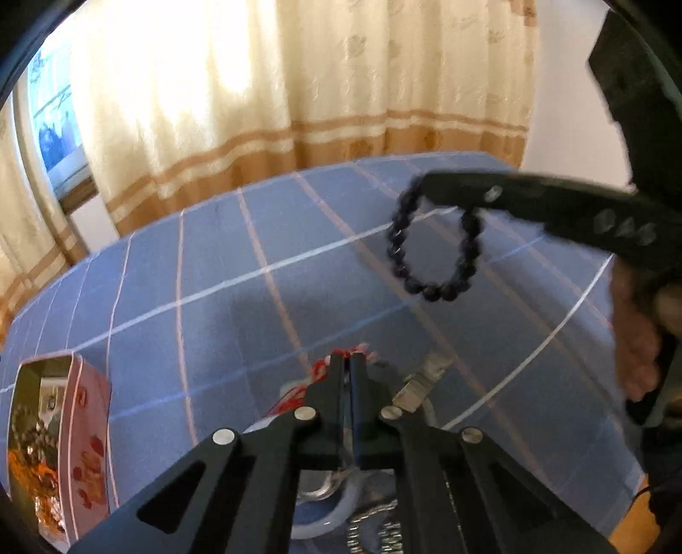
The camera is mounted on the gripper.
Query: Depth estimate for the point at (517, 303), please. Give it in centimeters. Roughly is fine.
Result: Roughly 19 centimeters.
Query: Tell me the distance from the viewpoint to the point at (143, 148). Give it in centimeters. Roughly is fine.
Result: Around 40 centimeters.
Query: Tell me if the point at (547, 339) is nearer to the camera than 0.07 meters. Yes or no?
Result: no
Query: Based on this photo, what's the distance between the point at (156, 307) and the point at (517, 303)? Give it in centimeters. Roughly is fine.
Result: Close to 33 centimeters.
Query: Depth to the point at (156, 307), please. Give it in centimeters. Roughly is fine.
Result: I'd estimate 20 centimeters.
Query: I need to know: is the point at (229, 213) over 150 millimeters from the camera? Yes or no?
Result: yes
